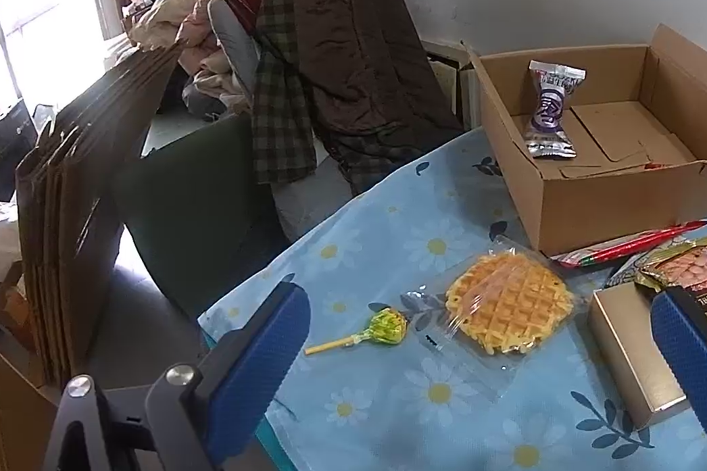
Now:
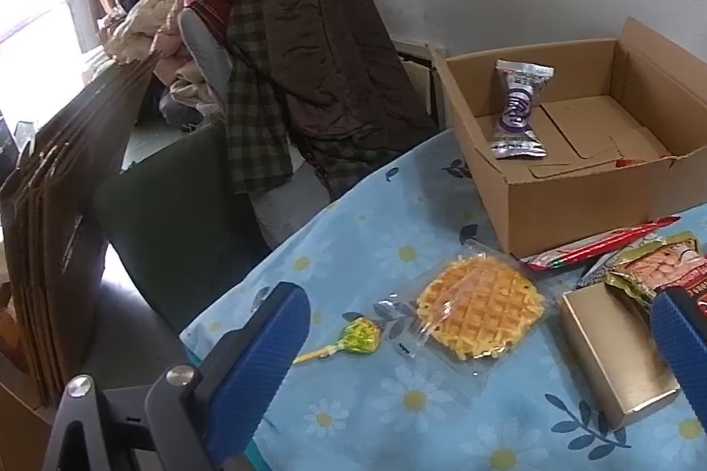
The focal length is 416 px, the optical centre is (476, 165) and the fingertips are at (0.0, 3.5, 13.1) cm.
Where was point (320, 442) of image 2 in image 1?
[340, 432]
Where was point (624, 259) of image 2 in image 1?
[654, 259]
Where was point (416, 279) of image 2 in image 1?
[446, 272]
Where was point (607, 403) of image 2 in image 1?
[633, 403]
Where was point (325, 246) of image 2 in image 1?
[354, 236]
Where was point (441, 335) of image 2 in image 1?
[469, 328]
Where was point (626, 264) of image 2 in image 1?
[657, 264]
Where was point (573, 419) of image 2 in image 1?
[598, 417]
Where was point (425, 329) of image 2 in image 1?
[453, 322]
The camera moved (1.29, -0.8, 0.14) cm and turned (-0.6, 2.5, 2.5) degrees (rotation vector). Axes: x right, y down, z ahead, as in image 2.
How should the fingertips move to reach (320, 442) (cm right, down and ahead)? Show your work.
In image 1: (340, 432)
Lens distortion: too large to triangulate
Estimated depth ≈ 21.6 cm
Right of the camera ≈ -10.3 cm
Down from the camera ≈ 18.4 cm
From the fingertips = (right, down, depth) - fingertips = (-10.3, 18.4, 21.6) - (0.0, 3.5, 13.1) = (-10.3, 14.9, 8.5) cm
If I closed now, would that point be between the fingertips? no
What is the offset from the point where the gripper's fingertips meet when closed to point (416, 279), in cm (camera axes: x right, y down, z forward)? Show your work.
In image 1: (446, 272)
Lens distortion: too large to triangulate
Estimated depth ≈ 32.7 cm
Right of the camera ≈ -4.8 cm
Down from the camera ≈ 9.3 cm
From the fingertips = (right, down, depth) - fingertips = (-4.8, 9.3, 32.7) - (0.0, 3.5, 13.1) = (-4.8, 5.8, 19.6) cm
If I closed now, would that point be between the fingertips? no
